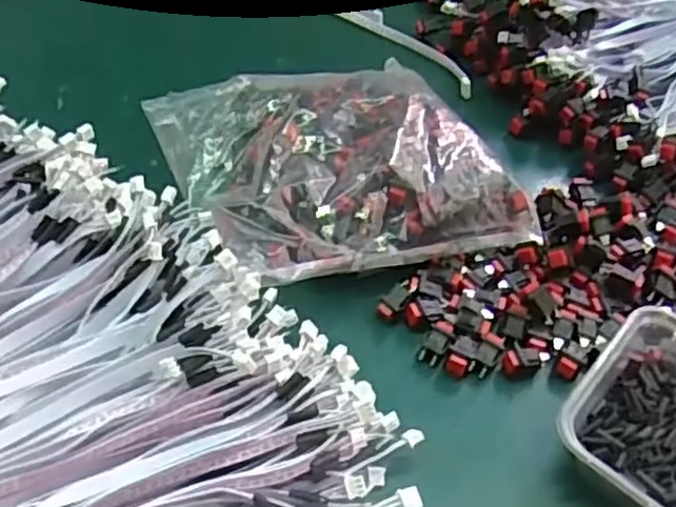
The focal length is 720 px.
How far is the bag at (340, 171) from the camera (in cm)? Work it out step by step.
Endpoints: (143, 101), (540, 236)
True size ≈ 26.0 cm
Apparent size = √((540 - 143)² + (236 - 101)²) = 419 px
Depth = focal length · true size / apparent size = 720 · 26.0 / 419 = 44.7 cm
